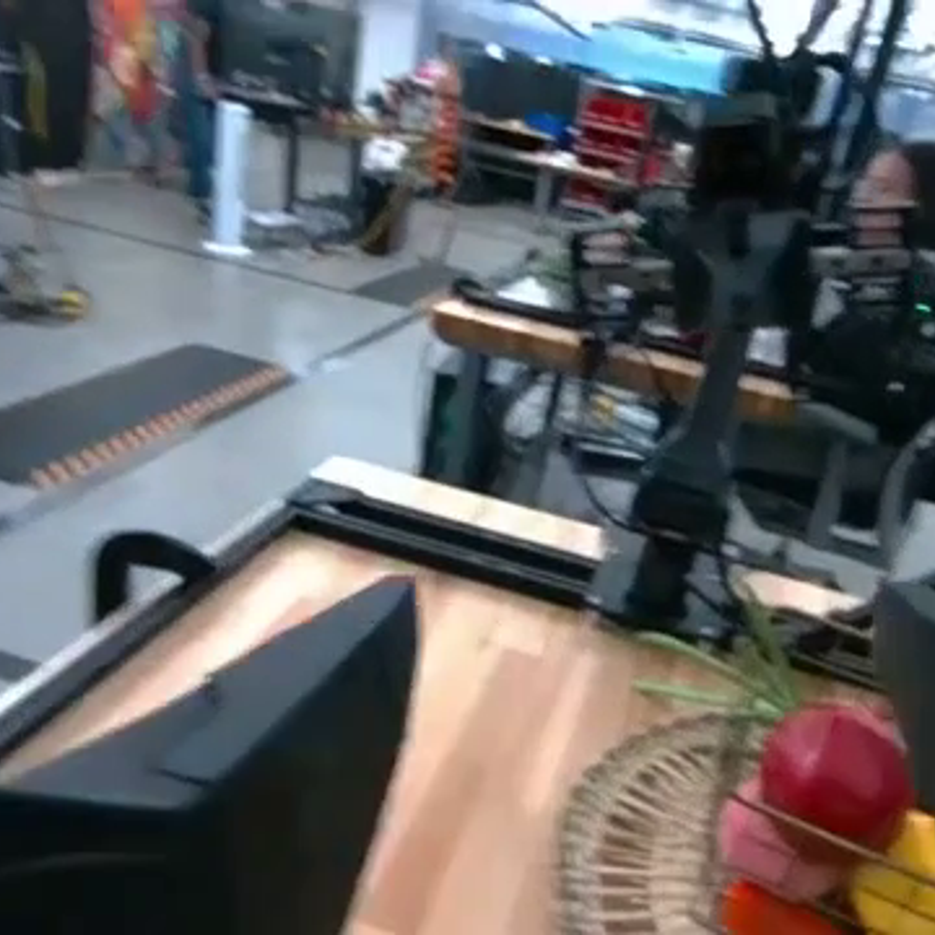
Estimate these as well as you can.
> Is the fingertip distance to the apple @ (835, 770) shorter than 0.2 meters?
no
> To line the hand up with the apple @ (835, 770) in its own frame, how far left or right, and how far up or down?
right 0.115 meters, then down 0.232 meters
